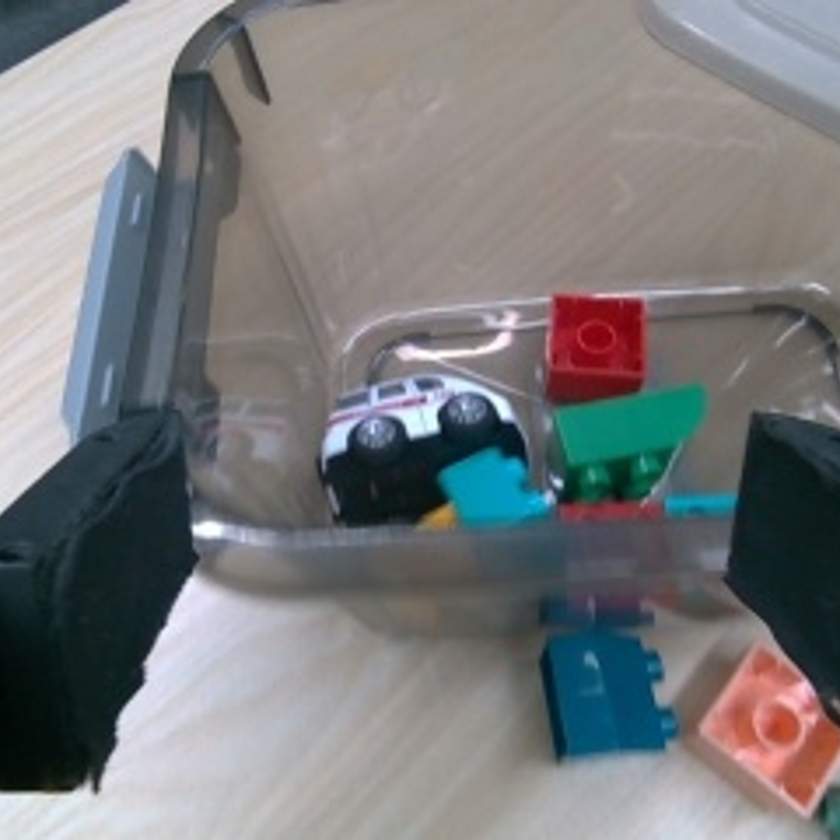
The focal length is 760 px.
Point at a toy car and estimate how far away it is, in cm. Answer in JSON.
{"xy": [411, 435], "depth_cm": 22.7}
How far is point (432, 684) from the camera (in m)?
0.237
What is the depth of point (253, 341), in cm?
19.9
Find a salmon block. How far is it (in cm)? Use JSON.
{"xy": [768, 722], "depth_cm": 20.7}
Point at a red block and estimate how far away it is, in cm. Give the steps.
Pixel: (596, 348)
Endpoints: (547, 350), (645, 350)
Apparent size = 645 − 547 = 98 px
Real size ≈ 3.3 cm
Depth = focal length × real size ÷ apparent size = 760 × 3.3 ÷ 98 = 25.6 cm
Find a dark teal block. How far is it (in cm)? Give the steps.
Pixel: (607, 694)
Endpoints: (604, 631), (614, 750)
Apparent size = √((614 − 604)² + (750 − 631)²) = 119 px
Real size ≈ 3.1 cm
Depth = focal length × real size ÷ apparent size = 760 × 3.1 ÷ 119 = 19.8 cm
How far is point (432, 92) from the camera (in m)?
0.257
